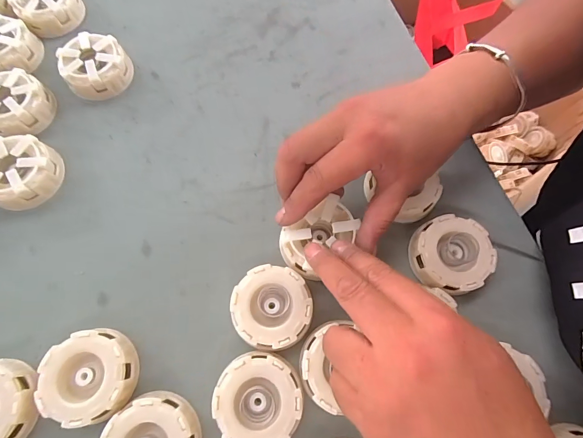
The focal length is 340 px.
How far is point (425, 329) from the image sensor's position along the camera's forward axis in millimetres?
169

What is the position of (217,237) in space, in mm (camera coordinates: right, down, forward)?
(-64, 16, 290)

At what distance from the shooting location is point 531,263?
28.2cm

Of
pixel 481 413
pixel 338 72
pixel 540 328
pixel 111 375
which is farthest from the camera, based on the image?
pixel 338 72

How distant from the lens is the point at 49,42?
1.112 ft

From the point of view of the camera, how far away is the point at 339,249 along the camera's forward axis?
0.239 meters

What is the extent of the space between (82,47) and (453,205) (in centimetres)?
36.8

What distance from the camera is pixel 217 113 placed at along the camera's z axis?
333mm

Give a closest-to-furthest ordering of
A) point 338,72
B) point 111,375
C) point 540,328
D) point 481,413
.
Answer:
1. point 481,413
2. point 111,375
3. point 540,328
4. point 338,72

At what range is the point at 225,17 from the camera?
0.375 meters

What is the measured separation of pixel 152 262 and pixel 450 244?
0.248 m

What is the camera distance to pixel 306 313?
0.250 meters

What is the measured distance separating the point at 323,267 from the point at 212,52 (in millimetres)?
266

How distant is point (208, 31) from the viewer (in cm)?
36.0

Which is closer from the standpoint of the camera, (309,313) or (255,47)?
(309,313)

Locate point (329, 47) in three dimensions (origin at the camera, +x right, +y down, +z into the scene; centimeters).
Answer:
(4.1, -18.4, 36.0)

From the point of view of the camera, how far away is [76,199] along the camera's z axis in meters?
0.295

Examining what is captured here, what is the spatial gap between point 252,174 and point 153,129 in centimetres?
10.6

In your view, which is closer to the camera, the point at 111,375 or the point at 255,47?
the point at 111,375

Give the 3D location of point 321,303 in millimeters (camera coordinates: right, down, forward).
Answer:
(24, 68, 272)

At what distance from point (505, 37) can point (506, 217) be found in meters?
0.145

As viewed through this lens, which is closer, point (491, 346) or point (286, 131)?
point (491, 346)

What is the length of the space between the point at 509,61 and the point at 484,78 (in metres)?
0.033
